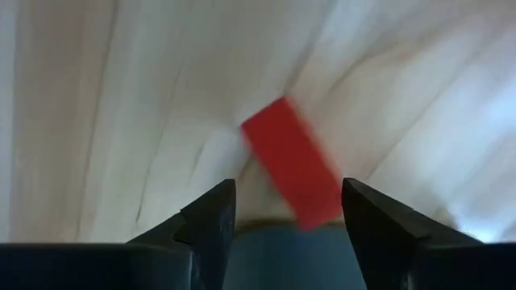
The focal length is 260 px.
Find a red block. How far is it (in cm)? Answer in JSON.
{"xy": [292, 161], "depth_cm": 13.2}
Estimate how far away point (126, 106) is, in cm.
12.4
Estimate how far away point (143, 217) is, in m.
0.16
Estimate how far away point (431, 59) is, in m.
0.13
